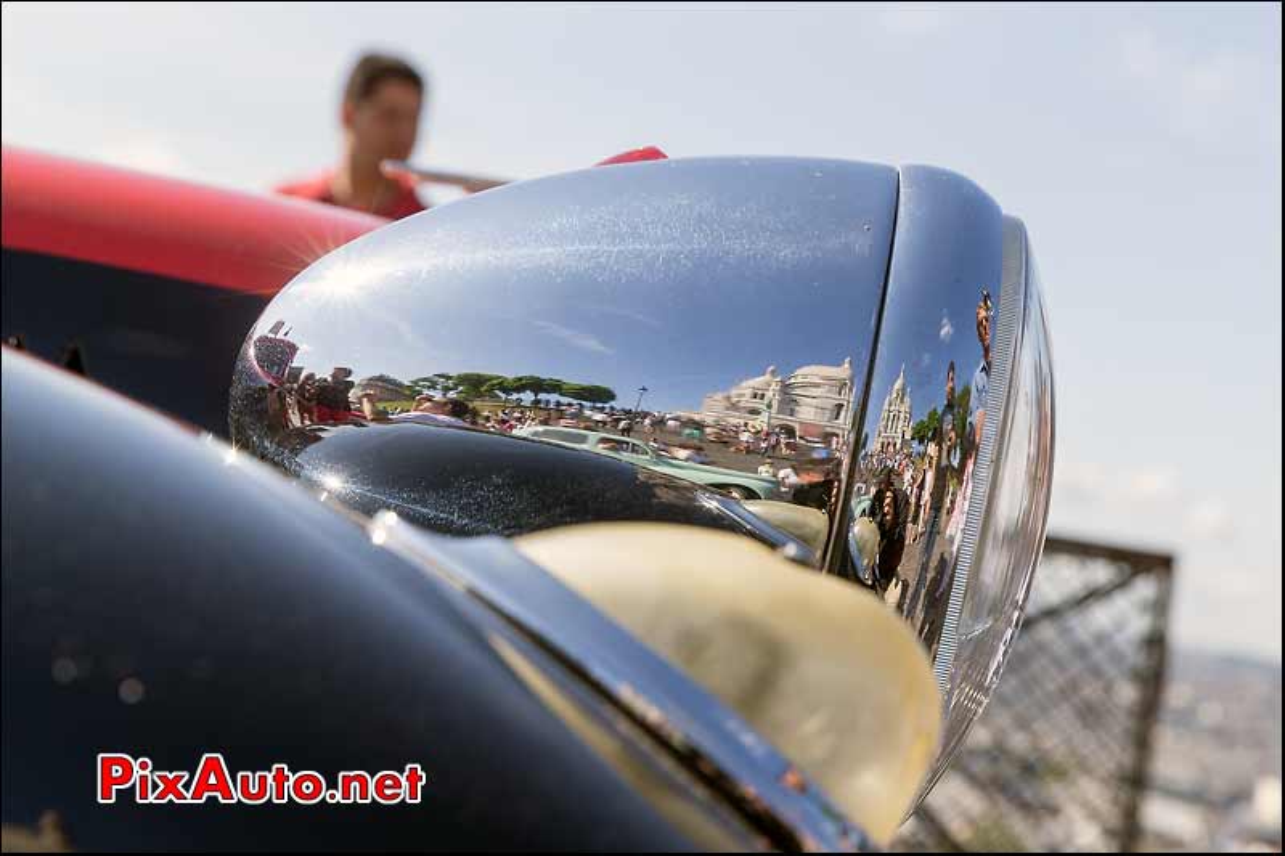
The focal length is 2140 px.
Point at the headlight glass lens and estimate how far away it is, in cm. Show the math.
Pixel: (1007, 521)
Endpoints: (926, 790), (1032, 256)
Span in the image = √((1032 - 926)² + (790 - 256)²) = 544 px
True span ≈ 19.2 cm
Distance from the camera = focal length · true span / span in the image = 2140 · 19.2 / 544 = 75.5 cm
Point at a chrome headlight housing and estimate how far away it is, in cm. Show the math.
Pixel: (686, 370)
Endpoints: (256, 325), (1052, 421)
Span in the image = √((1052 - 256)² + (421 - 325)²) = 802 px
True span ≈ 27.8 cm
Distance from the camera = focal length · true span / span in the image = 2140 · 27.8 / 802 = 74.2 cm
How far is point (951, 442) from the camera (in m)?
0.70
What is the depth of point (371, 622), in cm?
51.9
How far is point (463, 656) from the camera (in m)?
0.52
